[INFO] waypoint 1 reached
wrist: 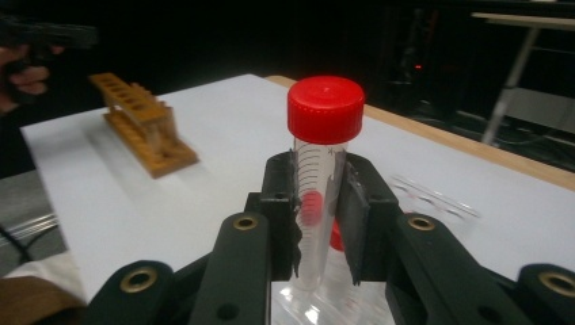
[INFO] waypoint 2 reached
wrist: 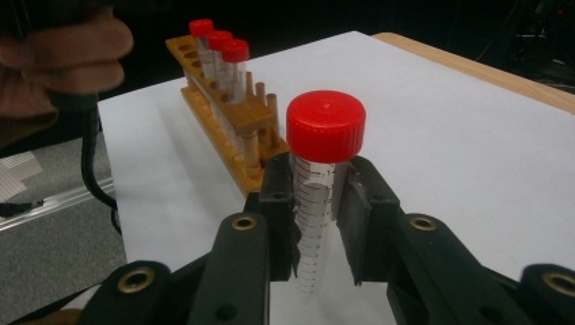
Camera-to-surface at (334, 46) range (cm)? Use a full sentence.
The camera sees the surface at (334, 46) at a depth of 55.9 centimetres.
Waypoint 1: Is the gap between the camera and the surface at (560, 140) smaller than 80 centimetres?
no
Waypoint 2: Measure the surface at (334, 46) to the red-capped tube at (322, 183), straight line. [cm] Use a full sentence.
The estimated distance from the red-capped tube at (322, 183) to the surface at (334, 46) is 53.8 centimetres.
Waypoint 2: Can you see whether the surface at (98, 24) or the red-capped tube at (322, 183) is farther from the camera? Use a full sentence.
Between the surface at (98, 24) and the red-capped tube at (322, 183), the more distant from the lens is the surface at (98, 24).
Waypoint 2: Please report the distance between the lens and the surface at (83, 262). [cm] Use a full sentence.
From the lens, the surface at (83, 262) is about 98.1 centimetres away.
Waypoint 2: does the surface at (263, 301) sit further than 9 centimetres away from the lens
no
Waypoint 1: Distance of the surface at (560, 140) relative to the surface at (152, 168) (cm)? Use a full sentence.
Measured point to point, the surface at (152, 168) and the surface at (560, 140) are 224.7 centimetres apart.
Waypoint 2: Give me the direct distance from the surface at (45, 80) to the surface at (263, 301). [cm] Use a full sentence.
Between the surface at (45, 80) and the surface at (263, 301), the distance is 16.6 centimetres.
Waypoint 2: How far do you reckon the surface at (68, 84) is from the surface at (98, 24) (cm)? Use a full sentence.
Measured in 3D, the distance from the surface at (68, 84) to the surface at (98, 24) is 3.4 centimetres.
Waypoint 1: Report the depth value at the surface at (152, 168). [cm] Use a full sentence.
The range from the camera to the surface at (152, 168) is 38.9 centimetres.
